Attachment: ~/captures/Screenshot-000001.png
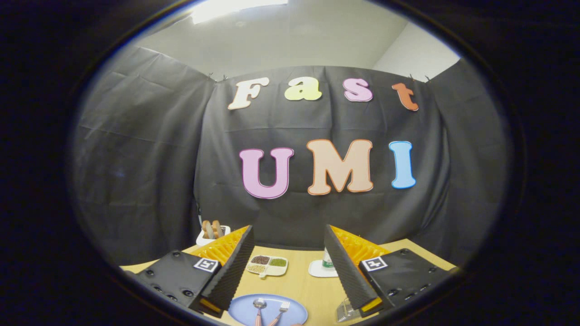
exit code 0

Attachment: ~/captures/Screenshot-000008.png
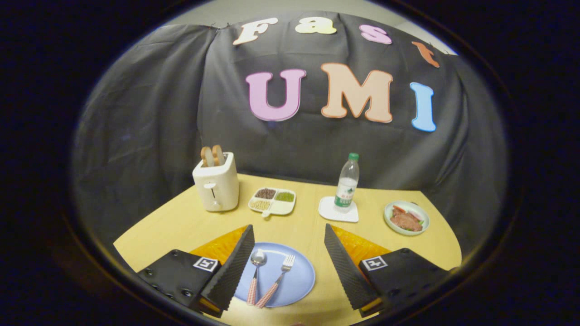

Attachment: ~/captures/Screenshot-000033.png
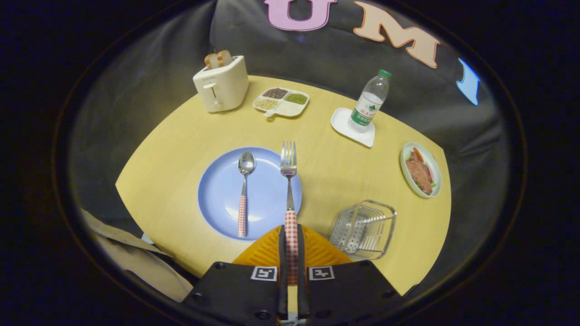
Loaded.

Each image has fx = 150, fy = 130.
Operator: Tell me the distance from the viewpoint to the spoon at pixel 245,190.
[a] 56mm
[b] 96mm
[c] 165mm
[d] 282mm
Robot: d
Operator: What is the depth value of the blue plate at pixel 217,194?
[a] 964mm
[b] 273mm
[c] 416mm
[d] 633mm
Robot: b
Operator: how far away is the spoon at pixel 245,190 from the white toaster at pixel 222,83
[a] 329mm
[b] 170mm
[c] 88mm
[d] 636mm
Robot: a
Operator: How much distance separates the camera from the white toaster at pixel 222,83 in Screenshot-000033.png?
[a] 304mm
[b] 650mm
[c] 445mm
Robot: a
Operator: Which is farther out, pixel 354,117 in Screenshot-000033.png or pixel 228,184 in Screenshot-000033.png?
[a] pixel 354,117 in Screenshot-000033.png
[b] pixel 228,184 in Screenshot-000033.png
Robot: a
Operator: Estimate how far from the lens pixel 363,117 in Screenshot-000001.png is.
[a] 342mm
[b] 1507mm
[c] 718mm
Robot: c
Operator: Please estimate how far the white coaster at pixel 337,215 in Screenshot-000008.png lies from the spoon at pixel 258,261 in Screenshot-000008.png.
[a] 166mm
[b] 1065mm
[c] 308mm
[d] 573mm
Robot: c
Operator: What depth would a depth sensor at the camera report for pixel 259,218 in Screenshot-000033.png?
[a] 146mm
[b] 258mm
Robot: b
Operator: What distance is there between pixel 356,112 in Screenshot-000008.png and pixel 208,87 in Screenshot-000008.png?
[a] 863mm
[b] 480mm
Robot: a
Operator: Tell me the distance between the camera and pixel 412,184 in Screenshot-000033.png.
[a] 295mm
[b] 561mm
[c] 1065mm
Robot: a
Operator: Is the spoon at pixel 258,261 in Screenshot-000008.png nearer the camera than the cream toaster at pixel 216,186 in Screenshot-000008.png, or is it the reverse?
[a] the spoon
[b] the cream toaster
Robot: a
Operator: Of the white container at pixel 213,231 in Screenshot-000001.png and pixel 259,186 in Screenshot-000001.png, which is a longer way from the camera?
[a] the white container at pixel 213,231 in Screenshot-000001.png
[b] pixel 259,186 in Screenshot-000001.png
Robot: b
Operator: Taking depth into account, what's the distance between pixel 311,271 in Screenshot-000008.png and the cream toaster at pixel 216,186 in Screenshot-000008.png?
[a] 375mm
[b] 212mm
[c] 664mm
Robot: a
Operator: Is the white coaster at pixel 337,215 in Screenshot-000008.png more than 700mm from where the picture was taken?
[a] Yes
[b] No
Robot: b
